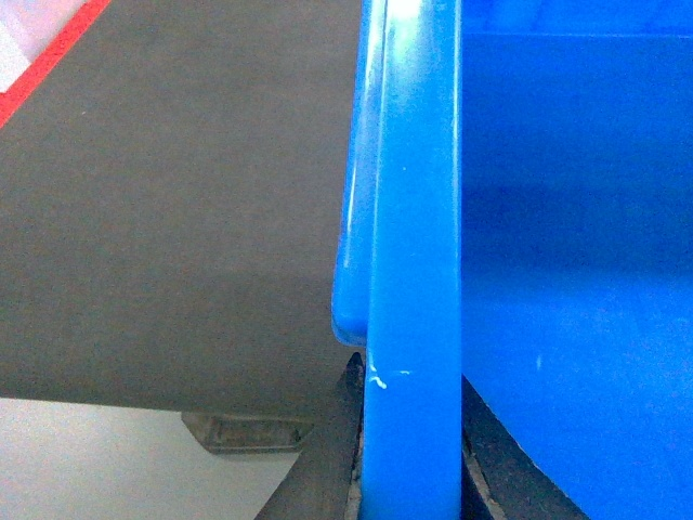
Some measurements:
Q: checking depth order, the spot at pixel column 295, row 36 or the spot at pixel column 585, row 52 nearer the camera?
A: The spot at pixel column 585, row 52
Q: If I'm looking through this camera, how far away is the spot at pixel column 166, row 251 in millimeters?
A: Approximately 416 millimeters
Q: What's the distance from my viewpoint to the spot at pixel column 186, row 57 in millimeters?
A: Approximately 612 millimeters
Q: what is distance between the spot at pixel column 186, row 57 and the spot at pixel column 585, row 52
(Unit: millimeters)
A: Approximately 552 millimeters
Q: Seen from the camera, which is farther off, the spot at pixel column 495, row 457 or the spot at pixel column 181, row 295?
A: The spot at pixel column 181, row 295
Q: Let me check the distance from the spot at pixel column 181, row 295 to the spot at pixel column 166, row 251. (Unit: millimeters)
A: Approximately 56 millimeters
Q: How far is the spot at pixel column 92, row 351 from me, looking through this camera in millimeters?
A: Approximately 364 millimeters
